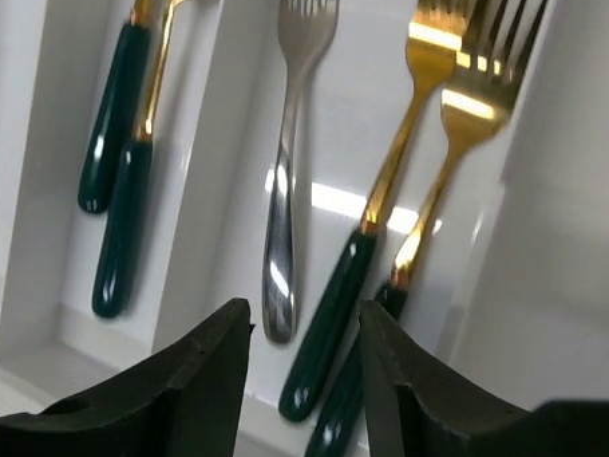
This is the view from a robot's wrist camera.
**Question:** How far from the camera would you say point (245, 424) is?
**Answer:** 22.1 centimeters

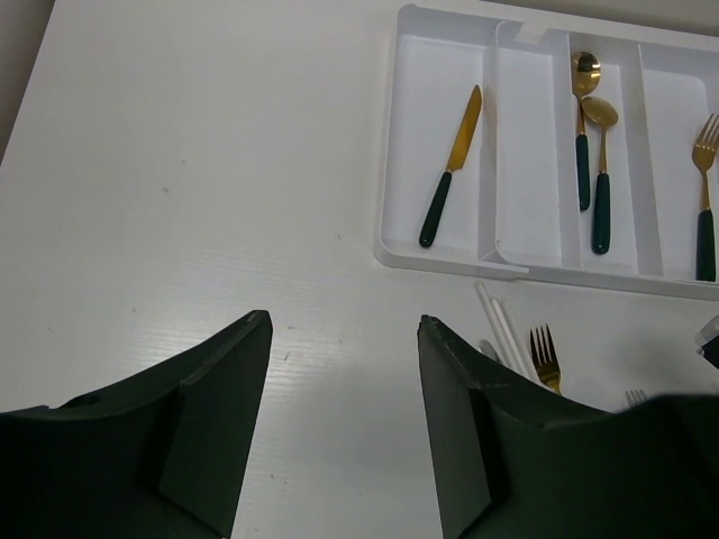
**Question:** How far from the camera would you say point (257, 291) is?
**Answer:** 39.9 centimeters

